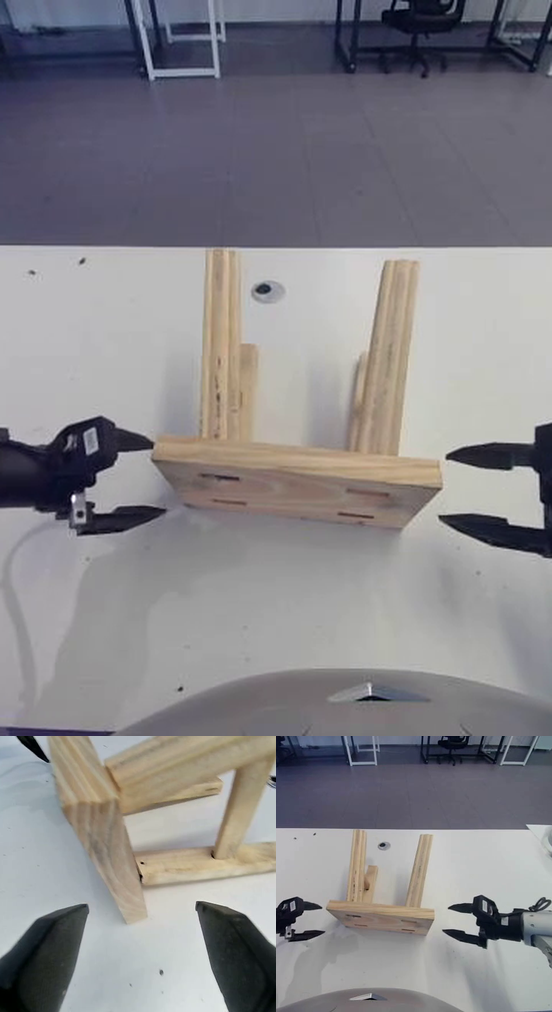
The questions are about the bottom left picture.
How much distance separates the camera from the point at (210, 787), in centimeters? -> It's roughly 29.8 cm from the lens.
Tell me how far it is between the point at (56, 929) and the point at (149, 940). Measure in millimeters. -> Just about 113 mm.
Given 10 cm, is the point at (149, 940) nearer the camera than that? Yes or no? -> no
